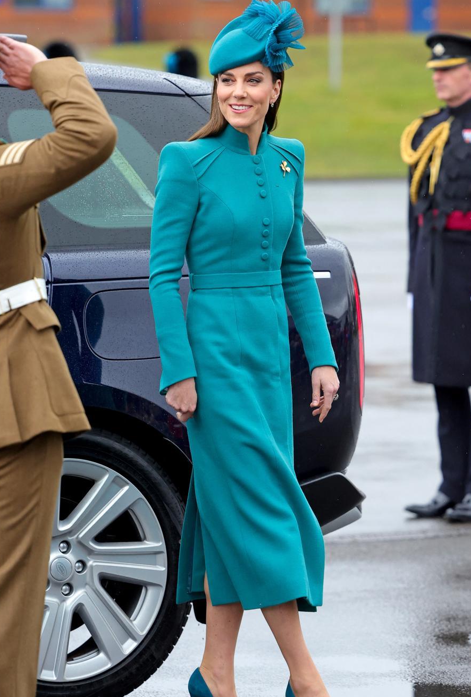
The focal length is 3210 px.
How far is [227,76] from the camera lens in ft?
27.7

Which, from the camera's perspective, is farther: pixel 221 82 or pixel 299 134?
pixel 299 134

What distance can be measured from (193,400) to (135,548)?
3.29 ft

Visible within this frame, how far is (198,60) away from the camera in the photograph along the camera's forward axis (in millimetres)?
29464

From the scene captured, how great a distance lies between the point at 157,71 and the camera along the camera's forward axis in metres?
9.87

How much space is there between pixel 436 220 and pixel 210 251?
6410 mm

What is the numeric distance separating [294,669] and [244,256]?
44.2 inches

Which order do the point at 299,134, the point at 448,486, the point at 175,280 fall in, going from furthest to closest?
the point at 299,134, the point at 448,486, the point at 175,280

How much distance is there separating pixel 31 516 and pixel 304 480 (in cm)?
240

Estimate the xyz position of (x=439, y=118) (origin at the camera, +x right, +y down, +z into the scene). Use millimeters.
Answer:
(959, -1081, 15098)

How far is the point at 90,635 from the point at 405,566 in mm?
3343

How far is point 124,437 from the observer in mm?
9238

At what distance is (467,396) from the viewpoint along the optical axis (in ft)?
49.0

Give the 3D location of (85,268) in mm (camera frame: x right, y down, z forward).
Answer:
(-422, -225, 9054)

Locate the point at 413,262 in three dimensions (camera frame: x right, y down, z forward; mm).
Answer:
(836, -406, 15122)

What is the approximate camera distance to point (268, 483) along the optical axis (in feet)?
27.7

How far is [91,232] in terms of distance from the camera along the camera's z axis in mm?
9306

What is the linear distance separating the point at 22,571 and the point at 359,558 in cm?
586

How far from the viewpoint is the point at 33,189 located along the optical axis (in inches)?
266

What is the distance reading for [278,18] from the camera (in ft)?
27.5

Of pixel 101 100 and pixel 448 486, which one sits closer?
pixel 101 100

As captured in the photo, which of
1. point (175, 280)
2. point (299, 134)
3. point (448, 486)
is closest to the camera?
point (175, 280)

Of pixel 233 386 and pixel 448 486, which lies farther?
pixel 448 486
